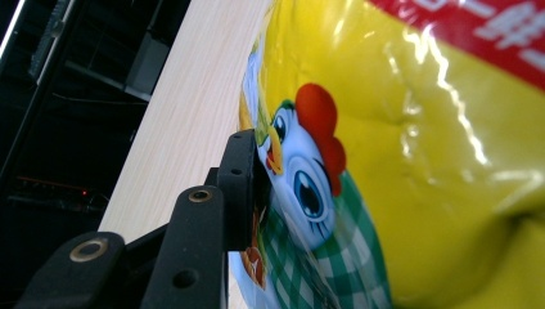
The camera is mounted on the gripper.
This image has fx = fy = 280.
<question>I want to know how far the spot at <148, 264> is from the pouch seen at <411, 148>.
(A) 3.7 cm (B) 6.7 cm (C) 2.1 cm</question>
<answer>B</answer>
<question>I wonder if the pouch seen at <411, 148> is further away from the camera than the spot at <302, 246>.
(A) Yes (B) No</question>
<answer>B</answer>
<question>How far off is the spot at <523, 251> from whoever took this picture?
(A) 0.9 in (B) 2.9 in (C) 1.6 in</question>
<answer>C</answer>
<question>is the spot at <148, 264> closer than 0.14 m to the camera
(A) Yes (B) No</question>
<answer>A</answer>
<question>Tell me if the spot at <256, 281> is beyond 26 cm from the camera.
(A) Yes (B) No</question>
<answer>B</answer>
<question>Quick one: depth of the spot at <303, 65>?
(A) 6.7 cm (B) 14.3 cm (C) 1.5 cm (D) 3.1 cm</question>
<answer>A</answer>
